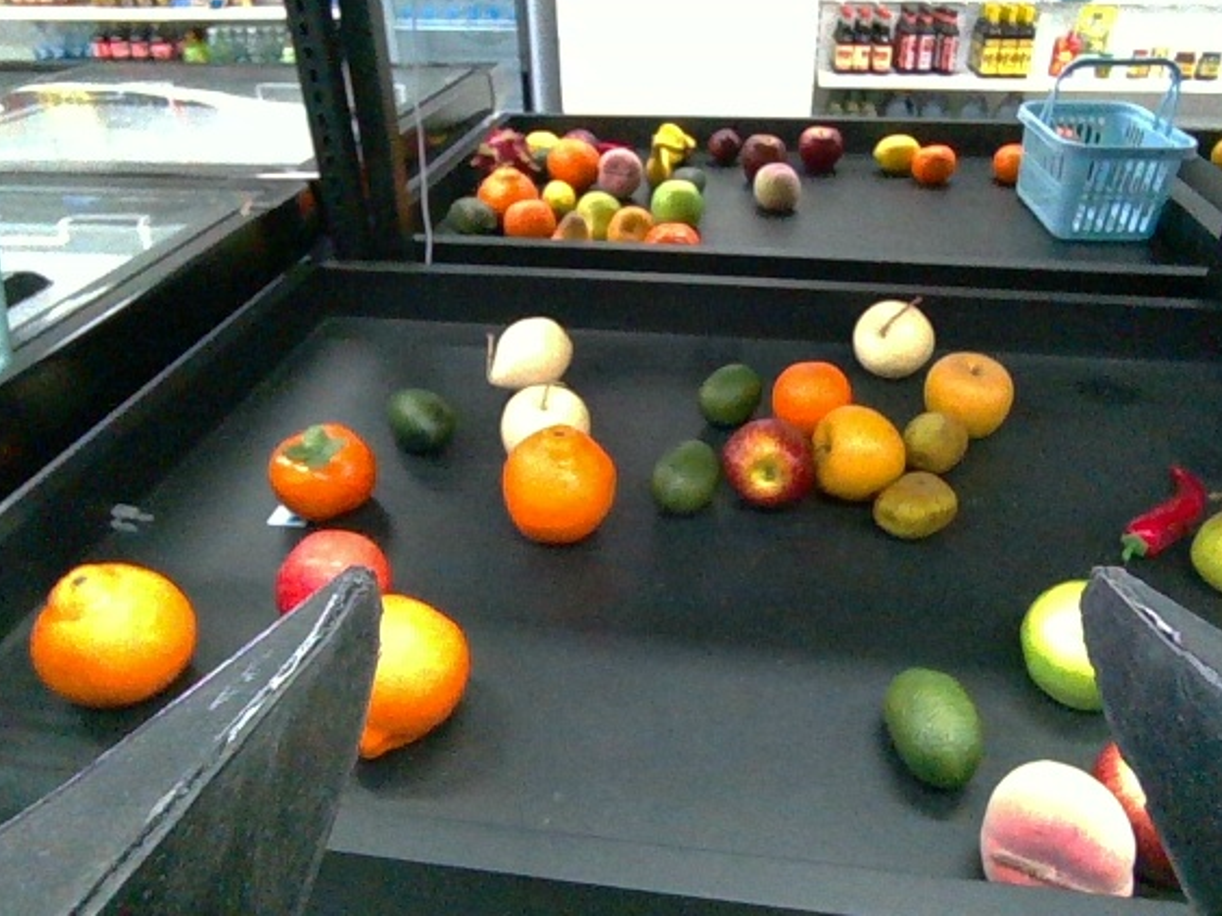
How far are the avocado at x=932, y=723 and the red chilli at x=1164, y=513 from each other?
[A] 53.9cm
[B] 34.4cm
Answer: B
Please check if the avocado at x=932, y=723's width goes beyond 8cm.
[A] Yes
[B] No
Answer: B
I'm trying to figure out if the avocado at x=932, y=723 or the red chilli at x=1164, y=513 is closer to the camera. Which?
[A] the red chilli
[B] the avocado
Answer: B
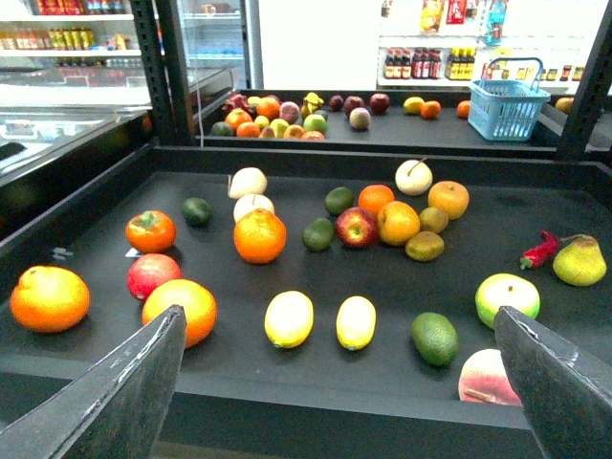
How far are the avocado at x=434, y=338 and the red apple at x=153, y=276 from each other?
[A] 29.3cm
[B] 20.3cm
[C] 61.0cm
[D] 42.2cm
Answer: D
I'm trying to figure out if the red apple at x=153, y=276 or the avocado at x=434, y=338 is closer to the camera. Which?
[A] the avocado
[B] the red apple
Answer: A
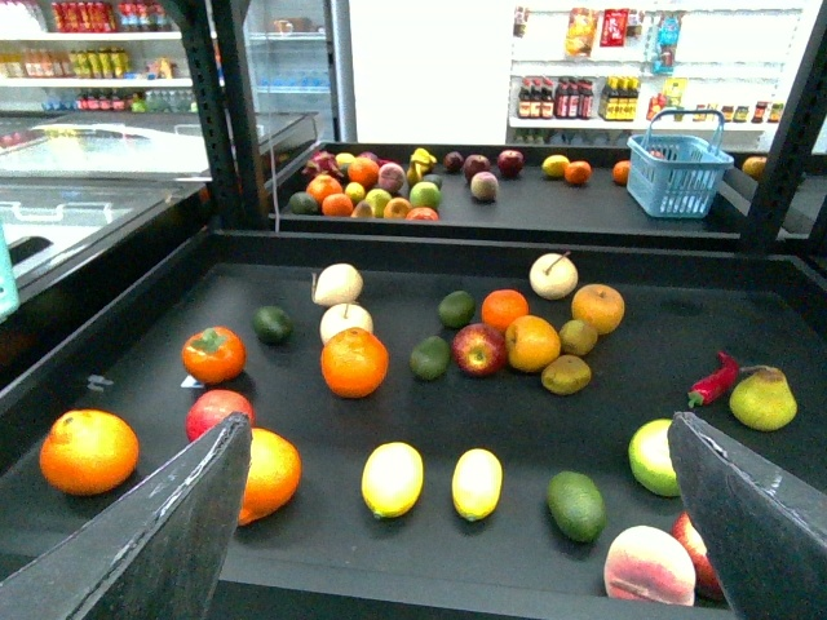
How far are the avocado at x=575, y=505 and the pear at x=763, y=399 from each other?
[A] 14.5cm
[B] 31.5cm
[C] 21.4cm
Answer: B
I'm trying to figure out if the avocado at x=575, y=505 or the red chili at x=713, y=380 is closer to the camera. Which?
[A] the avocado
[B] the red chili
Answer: A
